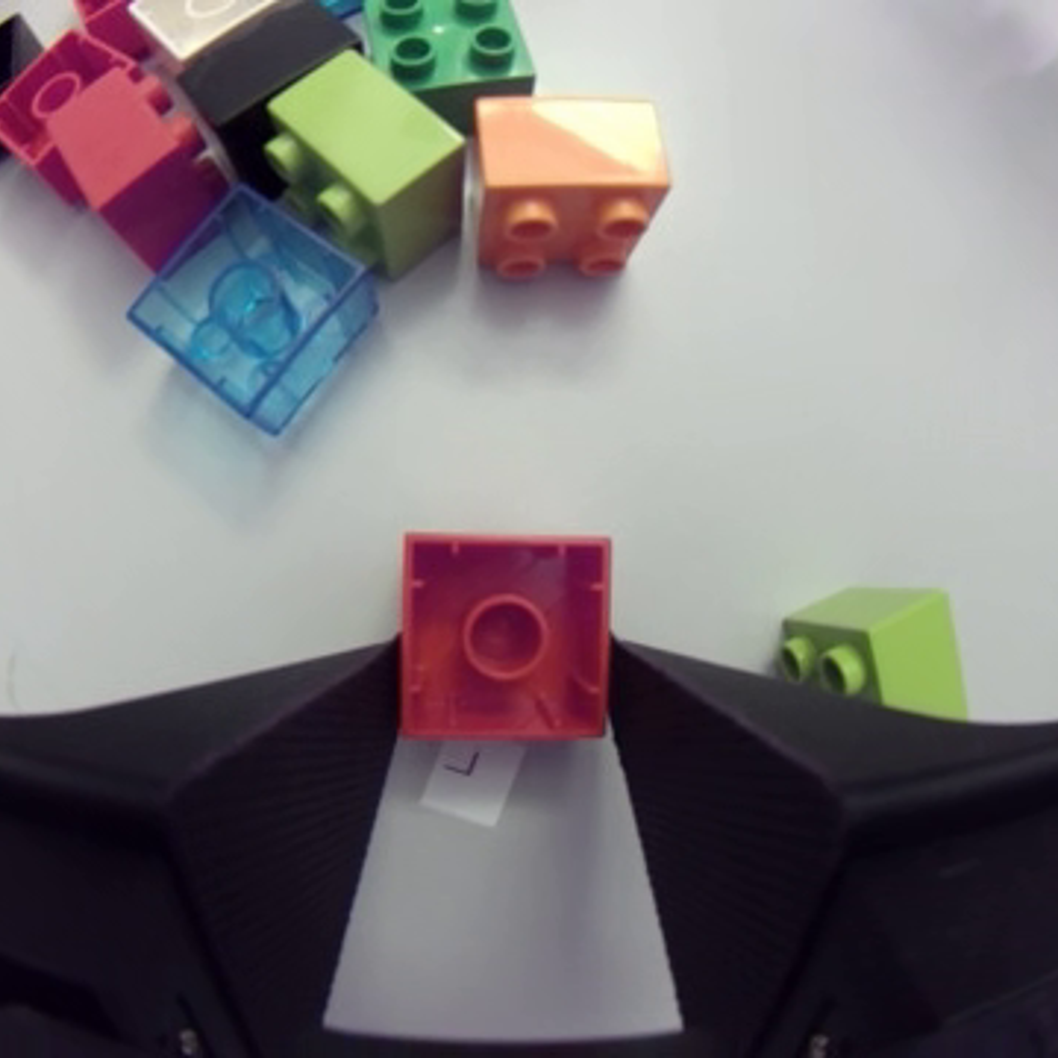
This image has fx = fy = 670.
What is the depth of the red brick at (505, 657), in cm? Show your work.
Real size ≈ 3.0 cm
Opposite edges: (505, 539), (505, 739)
Size in the image = 739 - 539 = 200 px
Distance = focal length · real size / size in the image = 670 · 3.0 / 200 = 10.1 cm
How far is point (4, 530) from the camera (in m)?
0.115
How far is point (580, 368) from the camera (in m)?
0.128
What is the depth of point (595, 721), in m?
0.093
